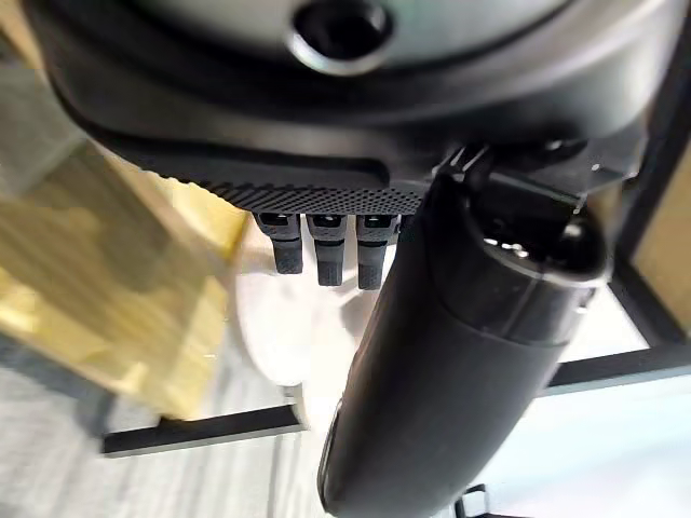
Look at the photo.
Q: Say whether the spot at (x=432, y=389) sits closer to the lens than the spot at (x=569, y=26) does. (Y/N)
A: N
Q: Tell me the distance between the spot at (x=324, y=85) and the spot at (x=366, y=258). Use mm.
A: 131 millimetres
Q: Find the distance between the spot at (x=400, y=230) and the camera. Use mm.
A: 151 millimetres
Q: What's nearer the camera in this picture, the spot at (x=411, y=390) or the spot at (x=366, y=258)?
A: The spot at (x=411, y=390)
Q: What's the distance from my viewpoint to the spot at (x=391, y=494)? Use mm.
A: 78 millimetres
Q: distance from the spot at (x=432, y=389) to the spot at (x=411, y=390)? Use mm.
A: 4 millimetres
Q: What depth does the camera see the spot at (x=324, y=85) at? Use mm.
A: 46 millimetres
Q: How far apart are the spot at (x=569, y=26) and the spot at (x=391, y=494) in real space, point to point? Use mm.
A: 93 millimetres
